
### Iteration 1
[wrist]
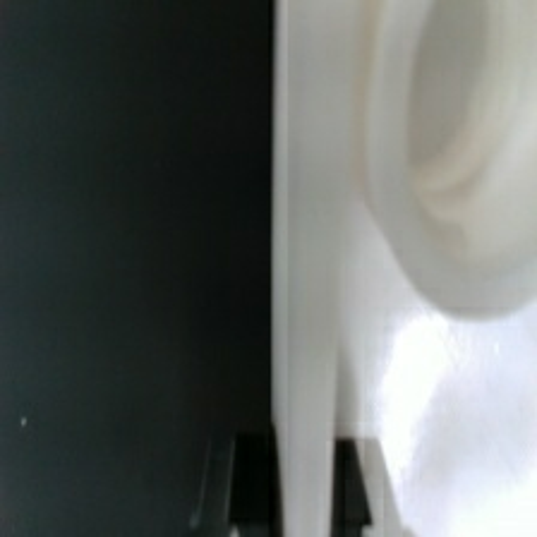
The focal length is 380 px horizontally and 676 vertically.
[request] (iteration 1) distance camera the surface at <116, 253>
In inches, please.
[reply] I'd say 4.0 inches.

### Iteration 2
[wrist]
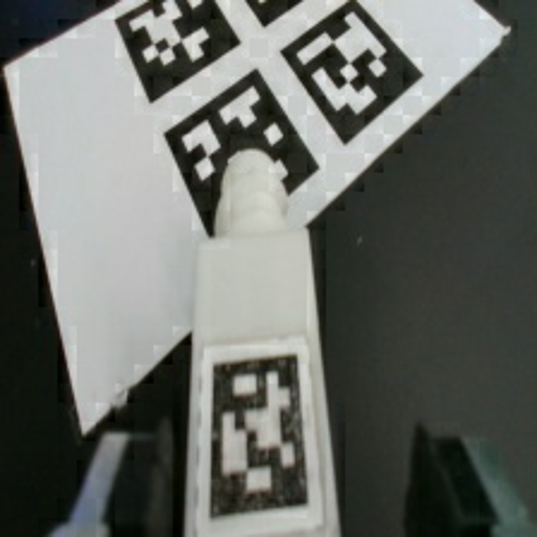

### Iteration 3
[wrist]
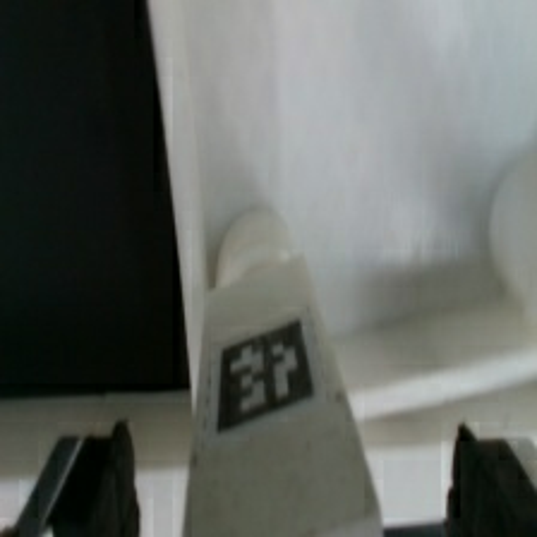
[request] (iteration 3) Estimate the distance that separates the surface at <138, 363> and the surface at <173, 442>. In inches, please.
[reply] About 1.0 inches, straight-line.

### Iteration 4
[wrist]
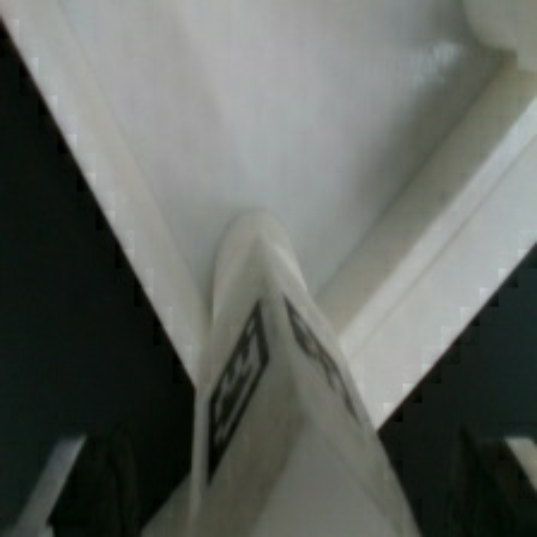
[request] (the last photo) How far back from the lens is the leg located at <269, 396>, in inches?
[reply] I'd say 2.8 inches.
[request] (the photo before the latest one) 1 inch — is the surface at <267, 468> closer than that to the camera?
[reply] no
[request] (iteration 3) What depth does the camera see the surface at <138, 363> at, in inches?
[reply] The depth is 6.0 inches.
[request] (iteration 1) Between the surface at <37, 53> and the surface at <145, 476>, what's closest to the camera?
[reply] Looks like the surface at <37, 53>.
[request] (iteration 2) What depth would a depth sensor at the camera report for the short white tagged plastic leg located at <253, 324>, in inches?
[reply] The short white tagged plastic leg located at <253, 324> sits about 3.6 inches away.
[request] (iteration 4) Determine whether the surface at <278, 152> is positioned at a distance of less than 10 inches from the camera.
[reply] yes
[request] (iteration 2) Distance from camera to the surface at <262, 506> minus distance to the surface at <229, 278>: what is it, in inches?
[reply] Around -0.8 inches, I think.
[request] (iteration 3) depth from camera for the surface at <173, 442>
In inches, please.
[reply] Looks like 5.6 inches.
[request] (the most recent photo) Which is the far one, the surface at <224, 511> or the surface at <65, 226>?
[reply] Looks like the surface at <65, 226>.
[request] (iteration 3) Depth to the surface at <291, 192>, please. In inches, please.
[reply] I'd say 5.7 inches.
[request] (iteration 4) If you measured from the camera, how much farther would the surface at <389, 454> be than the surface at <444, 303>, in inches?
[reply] 1.6 inches behind.
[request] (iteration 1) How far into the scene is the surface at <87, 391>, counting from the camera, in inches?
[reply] That's 4.3 inches.
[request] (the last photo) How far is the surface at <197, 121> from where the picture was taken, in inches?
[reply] Maybe 5.5 inches.
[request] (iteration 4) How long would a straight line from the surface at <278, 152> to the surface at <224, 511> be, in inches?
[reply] My estimate is 3.7 inches.
